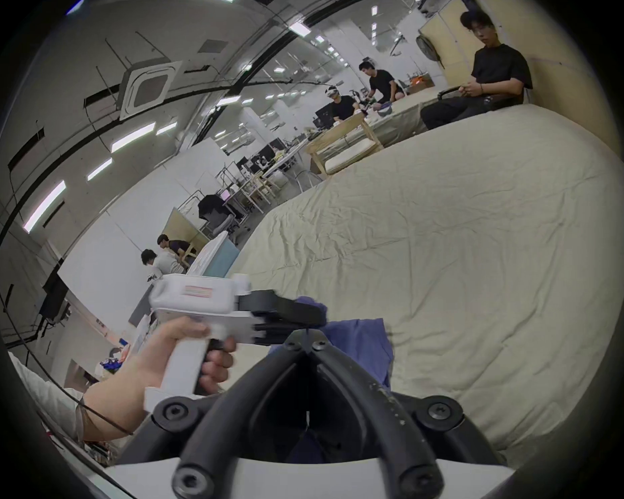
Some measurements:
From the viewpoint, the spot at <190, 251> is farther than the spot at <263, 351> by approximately 244.4 cm.
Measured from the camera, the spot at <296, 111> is 653.5 cm away.
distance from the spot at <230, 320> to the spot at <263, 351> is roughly 33.6 cm
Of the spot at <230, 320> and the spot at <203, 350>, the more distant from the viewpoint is the spot at <230, 320>.
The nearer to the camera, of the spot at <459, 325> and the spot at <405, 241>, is the spot at <459, 325>.
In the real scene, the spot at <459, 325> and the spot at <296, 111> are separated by 864.8 cm, point to point.
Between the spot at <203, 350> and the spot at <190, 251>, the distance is 340.9 cm.
